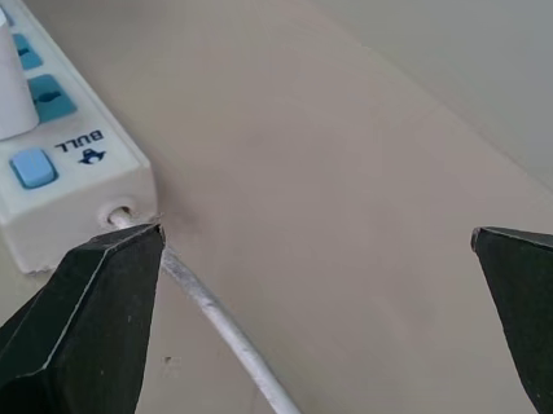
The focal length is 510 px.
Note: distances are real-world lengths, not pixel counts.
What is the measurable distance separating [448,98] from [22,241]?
25.3 centimetres

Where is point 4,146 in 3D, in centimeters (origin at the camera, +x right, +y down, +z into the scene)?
(-10.9, -2.4, 20.3)

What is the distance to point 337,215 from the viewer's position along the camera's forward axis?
244 mm

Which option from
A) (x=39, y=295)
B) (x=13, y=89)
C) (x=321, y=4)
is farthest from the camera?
(x=321, y=4)

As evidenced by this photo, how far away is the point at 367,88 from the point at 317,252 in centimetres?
13.9

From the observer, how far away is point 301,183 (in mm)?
257

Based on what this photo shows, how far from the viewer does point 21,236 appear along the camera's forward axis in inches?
7.49

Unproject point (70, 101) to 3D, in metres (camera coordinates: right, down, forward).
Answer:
(-0.092, -0.047, 0.227)

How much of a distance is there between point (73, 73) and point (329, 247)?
0.15m

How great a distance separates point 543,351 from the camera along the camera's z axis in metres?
0.08

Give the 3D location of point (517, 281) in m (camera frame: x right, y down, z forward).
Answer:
(0.041, 0.013, 0.088)

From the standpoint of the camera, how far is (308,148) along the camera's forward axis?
276 millimetres

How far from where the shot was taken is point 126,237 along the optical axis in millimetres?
86

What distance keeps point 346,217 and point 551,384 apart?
0.17m

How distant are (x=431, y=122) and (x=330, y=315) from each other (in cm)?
15.3

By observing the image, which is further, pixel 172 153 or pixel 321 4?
pixel 321 4

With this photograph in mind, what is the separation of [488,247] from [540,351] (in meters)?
0.02

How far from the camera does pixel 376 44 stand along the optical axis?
35.7 centimetres

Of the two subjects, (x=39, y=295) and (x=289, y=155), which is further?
(x=289, y=155)

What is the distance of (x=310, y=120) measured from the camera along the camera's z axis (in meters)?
0.29

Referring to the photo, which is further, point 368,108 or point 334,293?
point 368,108

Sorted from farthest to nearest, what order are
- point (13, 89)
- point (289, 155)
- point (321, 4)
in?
point (321, 4) > point (289, 155) > point (13, 89)

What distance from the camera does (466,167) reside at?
0.28m
